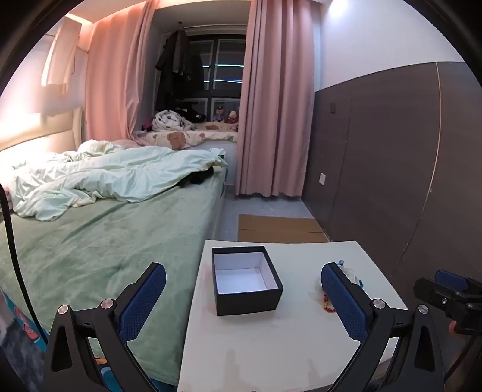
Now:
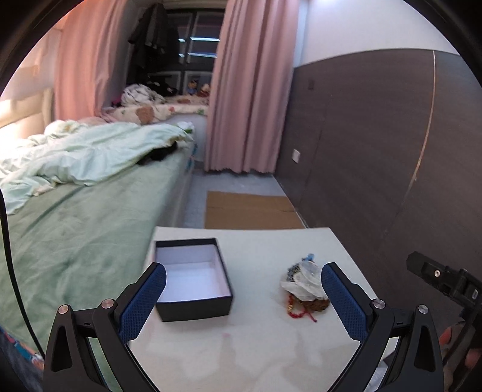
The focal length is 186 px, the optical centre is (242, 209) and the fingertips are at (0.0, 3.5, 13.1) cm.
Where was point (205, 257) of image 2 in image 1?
[253, 264]
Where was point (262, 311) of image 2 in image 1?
[303, 307]
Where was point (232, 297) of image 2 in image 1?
[281, 291]
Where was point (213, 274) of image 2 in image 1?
[260, 278]
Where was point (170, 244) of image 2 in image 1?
[225, 251]
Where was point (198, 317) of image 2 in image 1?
[249, 311]
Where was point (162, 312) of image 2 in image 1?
[219, 305]
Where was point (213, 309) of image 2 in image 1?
[263, 303]
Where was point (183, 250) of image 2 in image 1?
[236, 256]
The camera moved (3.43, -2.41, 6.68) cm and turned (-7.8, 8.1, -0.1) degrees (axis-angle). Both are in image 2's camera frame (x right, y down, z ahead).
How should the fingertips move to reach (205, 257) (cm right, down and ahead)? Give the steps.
In image 1: (253, 264)
Lens distortion: too large to triangulate
Estimated depth ≈ 32.2 cm
Right of the camera ≈ -6.7 cm
Down from the camera ≈ 8.6 cm
From the fingertips = (right, down, depth) - fingertips = (-6.7, 8.6, 32.2) - (0.0, 3.5, 13.1) = (-6.7, 5.1, 19.1) cm
Between the fingers? no
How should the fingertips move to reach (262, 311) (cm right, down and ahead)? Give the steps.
In image 1: (303, 307)
Lens distortion: too large to triangulate
Estimated depth ≈ 26.0 cm
Right of the camera ≈ 3.2 cm
Down from the camera ≈ 16.0 cm
From the fingertips = (right, down, depth) - fingertips = (3.2, 16.0, 26.0) - (0.0, 3.5, 13.1) = (3.2, 12.5, 12.9) cm
Between the fingers? no
